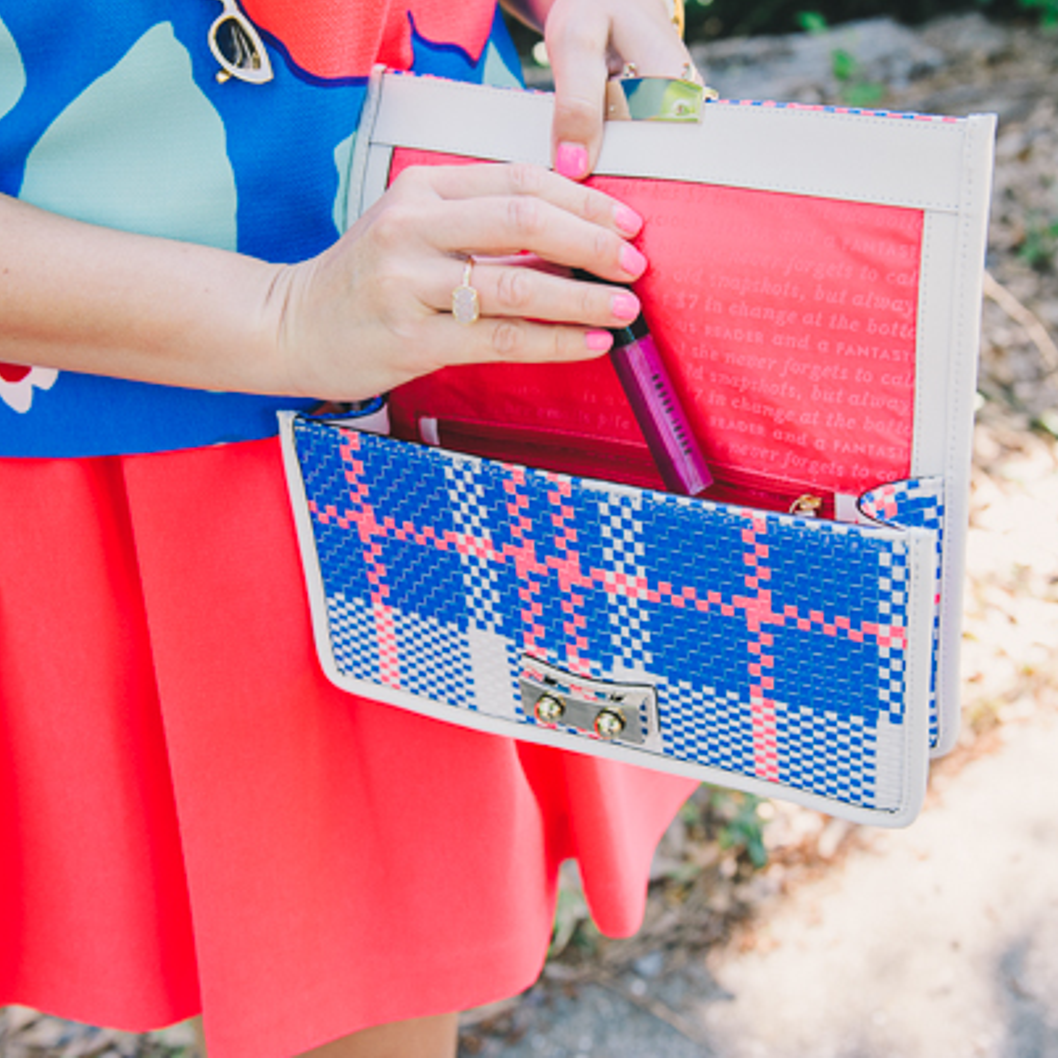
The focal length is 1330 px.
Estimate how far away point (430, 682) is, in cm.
58.9
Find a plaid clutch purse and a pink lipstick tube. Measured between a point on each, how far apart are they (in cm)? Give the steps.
Plaid clutch purse: at (782, 427), depth ≈ 51.6 cm
Pink lipstick tube: at (656, 406), depth ≈ 52.1 cm
Offset across the image ≈ 5.0 cm
Depth offset = 52.1 - 51.6 = 0.5 cm
Distance = sqrt(offset across the image^2 + depth offset^2) = sqrt(5.0^2 + 0.5^2) = 5.0 cm
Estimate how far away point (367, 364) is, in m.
0.50
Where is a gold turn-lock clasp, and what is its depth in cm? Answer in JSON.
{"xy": [590, 704], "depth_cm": 56.9}
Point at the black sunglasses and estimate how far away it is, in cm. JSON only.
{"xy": [232, 19], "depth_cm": 51.4}
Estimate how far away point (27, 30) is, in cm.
49.6
